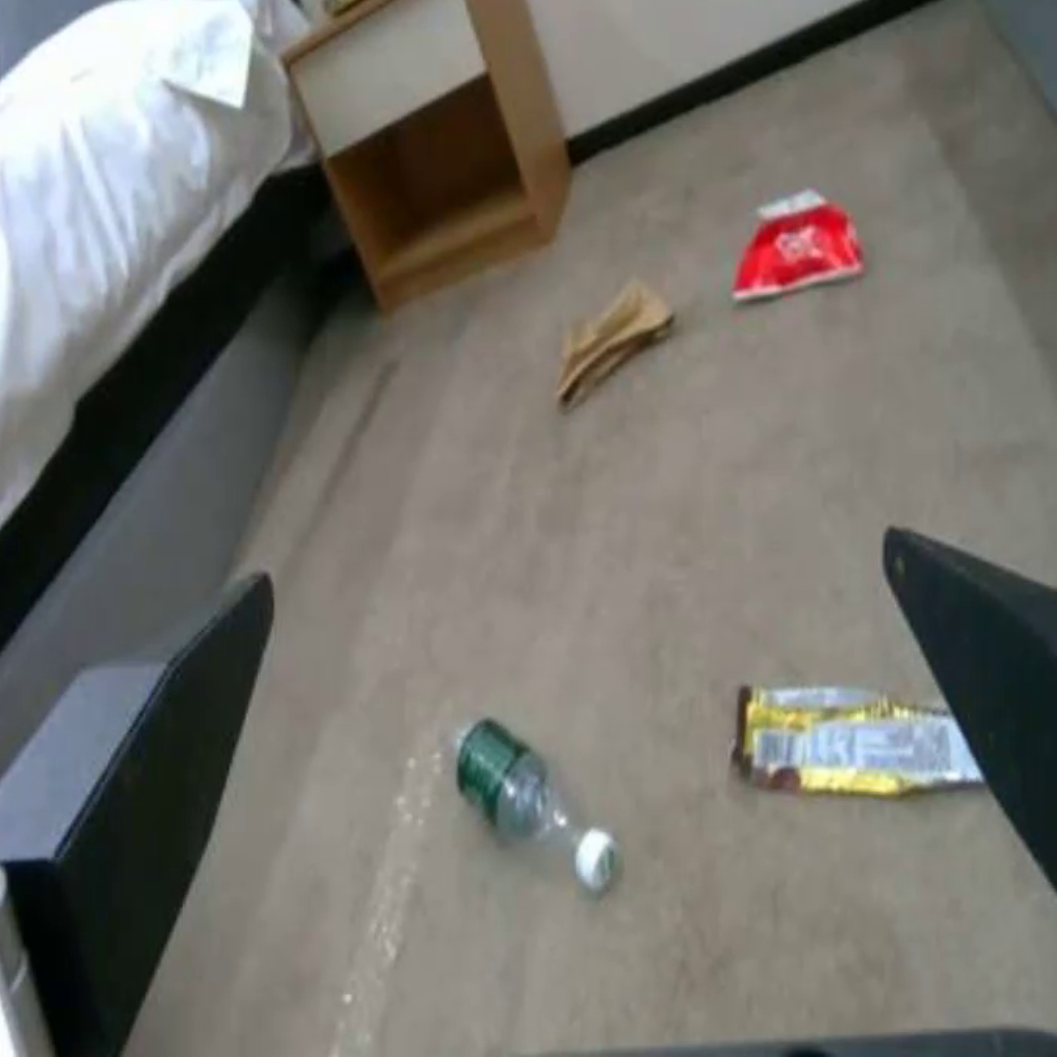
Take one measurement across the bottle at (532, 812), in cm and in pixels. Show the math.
Actual size ≈ 5.8 cm
Edge pixels: (503, 839), (556, 791)
Apparent size = √((556 − 503)² + (839 − 791)²) = 72 px
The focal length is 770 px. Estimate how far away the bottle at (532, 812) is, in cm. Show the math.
Distance from the camera = focal length × actual size ÷ apparent size = 770 × 5.8 ÷ 72 = 62.0 cm
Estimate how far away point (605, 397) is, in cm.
106.1
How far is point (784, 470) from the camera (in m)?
0.81
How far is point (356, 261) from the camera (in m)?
1.91
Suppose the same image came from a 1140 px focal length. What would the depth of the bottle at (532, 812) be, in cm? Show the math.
Distance from the camera = focal length × actual size ÷ apparent size = 1140 × 5.8 ÷ 72 = 91.8 cm
